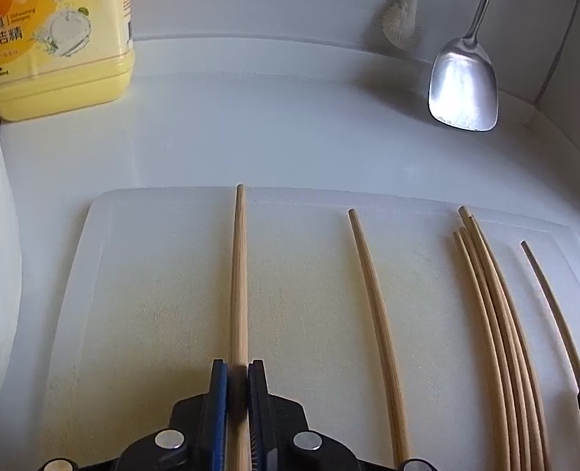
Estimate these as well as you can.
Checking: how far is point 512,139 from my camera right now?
That's 38.4 centimetres.
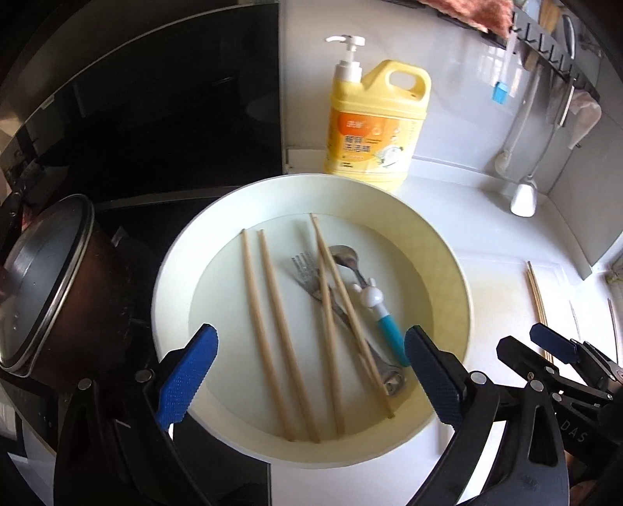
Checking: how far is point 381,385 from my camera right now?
That's 18.9 centimetres.
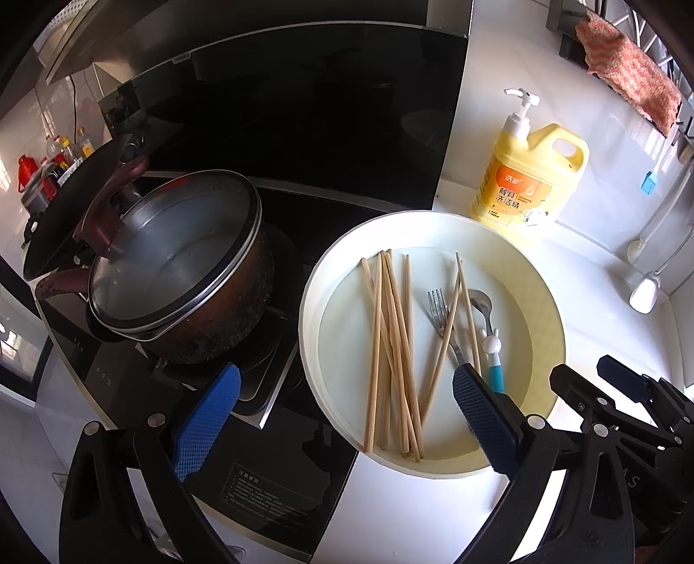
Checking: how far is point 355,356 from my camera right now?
That's 27.0 centimetres.
